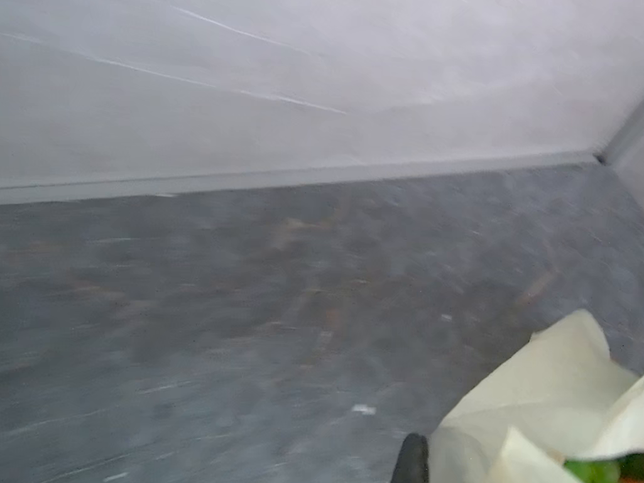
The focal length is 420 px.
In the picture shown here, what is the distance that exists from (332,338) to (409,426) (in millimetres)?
88

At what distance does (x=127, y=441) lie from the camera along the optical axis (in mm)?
302

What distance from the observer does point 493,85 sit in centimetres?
44.0

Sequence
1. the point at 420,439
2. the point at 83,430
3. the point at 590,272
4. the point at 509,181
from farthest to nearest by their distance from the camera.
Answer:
the point at 509,181
the point at 590,272
the point at 83,430
the point at 420,439

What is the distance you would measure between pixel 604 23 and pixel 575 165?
0.184 m

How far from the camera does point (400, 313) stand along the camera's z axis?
14.58 inches

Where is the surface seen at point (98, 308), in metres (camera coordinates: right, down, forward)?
(-0.148, 0.043, 0.347)

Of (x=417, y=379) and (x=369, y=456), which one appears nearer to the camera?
(x=369, y=456)

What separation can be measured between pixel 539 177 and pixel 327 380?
0.372 meters

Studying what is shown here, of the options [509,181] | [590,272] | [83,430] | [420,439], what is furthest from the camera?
[509,181]

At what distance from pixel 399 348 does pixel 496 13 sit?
1.017ft

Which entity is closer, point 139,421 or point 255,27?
point 139,421

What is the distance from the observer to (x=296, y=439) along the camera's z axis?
308mm

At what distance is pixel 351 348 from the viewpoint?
348 millimetres

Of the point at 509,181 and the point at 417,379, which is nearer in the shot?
the point at 417,379

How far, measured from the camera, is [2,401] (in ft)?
1.017

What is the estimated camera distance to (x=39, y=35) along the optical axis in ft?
1.060

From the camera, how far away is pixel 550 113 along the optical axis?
0.497 m

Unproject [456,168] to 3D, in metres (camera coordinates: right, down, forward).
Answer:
(0.164, -0.083, 0.486)

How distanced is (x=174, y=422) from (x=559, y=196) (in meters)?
0.464

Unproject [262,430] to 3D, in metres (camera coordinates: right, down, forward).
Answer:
(-0.035, 0.119, 0.310)

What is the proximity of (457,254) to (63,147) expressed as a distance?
0.340 meters

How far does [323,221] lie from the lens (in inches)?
16.34
